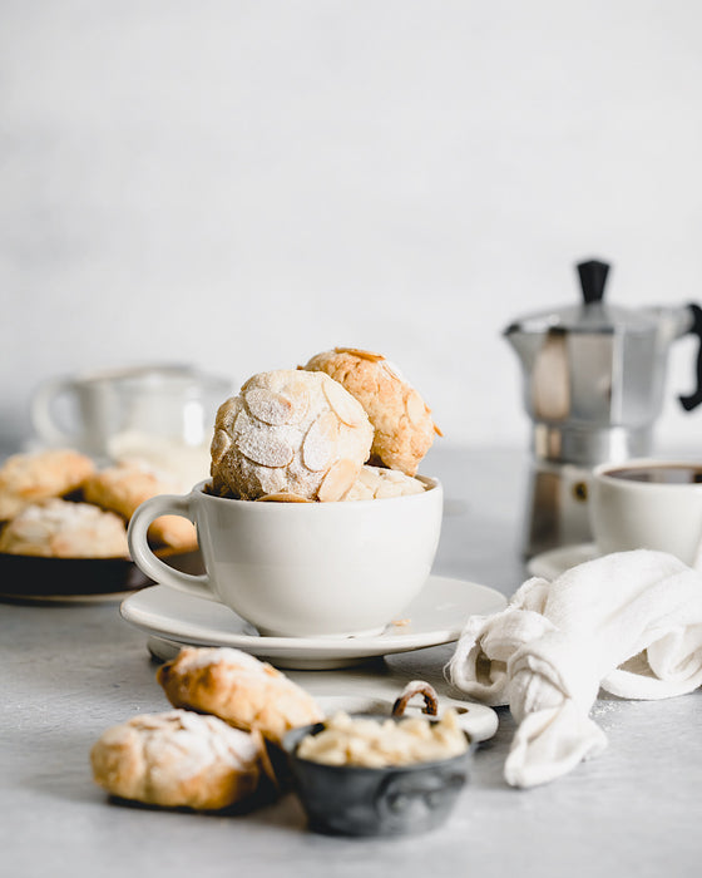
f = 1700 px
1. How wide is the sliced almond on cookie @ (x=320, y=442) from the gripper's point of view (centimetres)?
1.3 centimetres
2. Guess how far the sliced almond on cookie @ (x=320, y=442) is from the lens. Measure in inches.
27.1 inches
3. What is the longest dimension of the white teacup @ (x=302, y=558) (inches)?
4.9 inches
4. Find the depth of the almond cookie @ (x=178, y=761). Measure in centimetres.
57.9 centimetres
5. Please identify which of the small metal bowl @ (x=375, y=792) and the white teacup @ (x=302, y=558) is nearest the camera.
the small metal bowl
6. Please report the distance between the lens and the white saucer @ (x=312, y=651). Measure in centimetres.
68.8 centimetres
